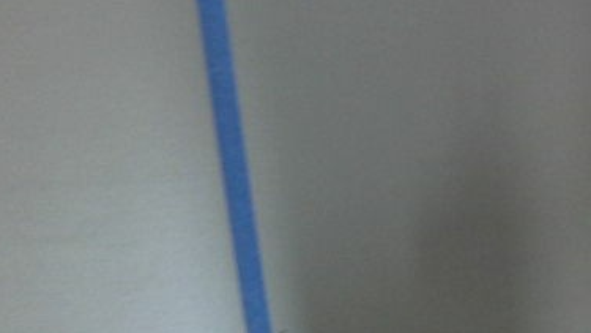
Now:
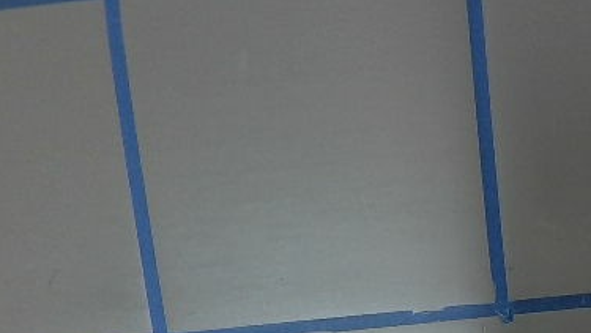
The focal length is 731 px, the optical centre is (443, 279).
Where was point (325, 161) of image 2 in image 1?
out of view
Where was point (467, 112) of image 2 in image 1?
[195, 56]
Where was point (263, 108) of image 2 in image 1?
out of view
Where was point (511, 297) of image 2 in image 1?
out of view
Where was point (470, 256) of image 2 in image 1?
[211, 311]
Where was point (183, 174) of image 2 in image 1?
out of view
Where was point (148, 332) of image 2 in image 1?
out of view
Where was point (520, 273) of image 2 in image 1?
out of view
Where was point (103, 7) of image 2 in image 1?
out of view
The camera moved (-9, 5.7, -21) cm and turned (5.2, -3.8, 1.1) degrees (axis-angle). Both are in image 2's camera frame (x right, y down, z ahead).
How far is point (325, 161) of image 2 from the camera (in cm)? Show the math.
In image 1: out of view, so can't triangulate
Depth: about 49.6 cm
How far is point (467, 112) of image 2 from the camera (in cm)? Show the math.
In image 1: (195, 56)
Lens distortion: small
Without the rotation = (195, 56) rotated by (-5.2, 3.8, -1.1) degrees = (249, 134)
Disparity in x = 249 - 467 = -218 px
Pixels from centre = 249 - 443 = -194 px
Depth = (focal length * move right - pixels from centre * move ahead) / disparity = (731 * (-9) - (-194) * (-21)) / (-218) = (-6579 - 4074) / (-218) = -10653 / (-218) = 48.9 cm
